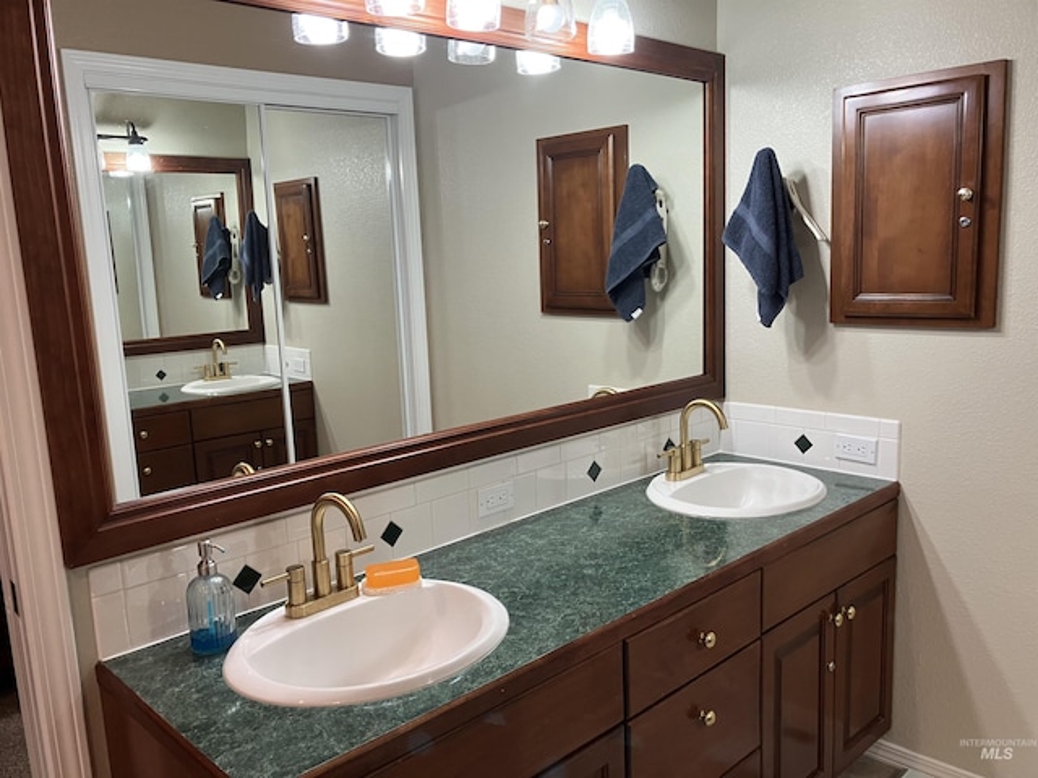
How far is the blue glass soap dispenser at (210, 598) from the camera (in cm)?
150.9
